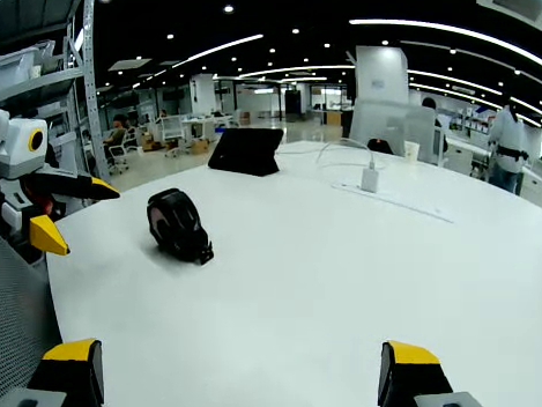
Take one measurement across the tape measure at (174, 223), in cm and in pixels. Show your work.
Real size ~ 9.7 cm
Edge pixels: (161, 192), (190, 260)
Apparent size = sqrt((190 - 161)**2 + (260 - 192)**2) = 74 px
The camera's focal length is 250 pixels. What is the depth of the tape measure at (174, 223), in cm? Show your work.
Depth = focal length * real size / apparent size = 250 * 9.7 / 74 = 32.8 cm
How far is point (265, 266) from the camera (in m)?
0.295
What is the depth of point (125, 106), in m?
4.735
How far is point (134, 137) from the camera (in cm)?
457.3
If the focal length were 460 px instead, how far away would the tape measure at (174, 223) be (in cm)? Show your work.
Depth = focal length * real size / apparent size = 460 * 9.7 / 74 = 60.3 cm
